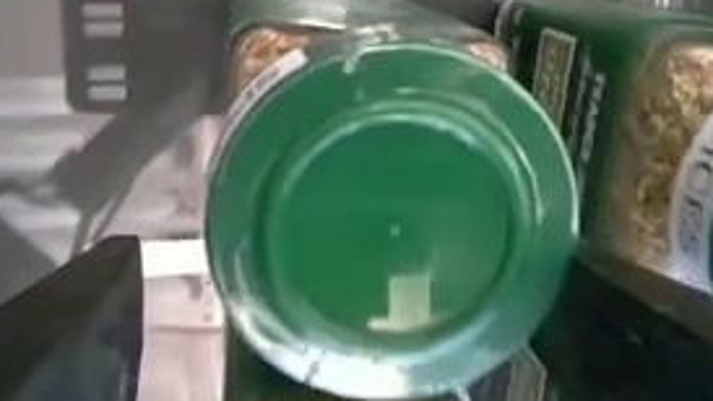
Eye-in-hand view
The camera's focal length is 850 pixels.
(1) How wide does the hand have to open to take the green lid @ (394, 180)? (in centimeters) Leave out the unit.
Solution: 4.2
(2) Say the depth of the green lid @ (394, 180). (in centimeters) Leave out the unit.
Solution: 9.2
